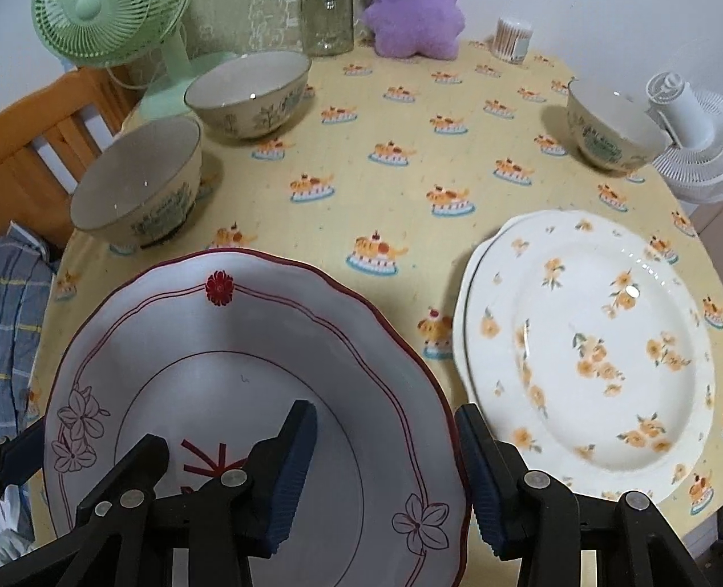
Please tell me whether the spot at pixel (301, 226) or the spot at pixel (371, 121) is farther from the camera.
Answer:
the spot at pixel (371, 121)
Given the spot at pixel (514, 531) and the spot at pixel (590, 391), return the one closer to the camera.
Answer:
the spot at pixel (514, 531)
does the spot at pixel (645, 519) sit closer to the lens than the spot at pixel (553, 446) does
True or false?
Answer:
true
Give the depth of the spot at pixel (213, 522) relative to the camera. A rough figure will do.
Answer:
6 centimeters
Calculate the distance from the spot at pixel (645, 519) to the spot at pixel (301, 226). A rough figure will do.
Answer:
27 centimeters
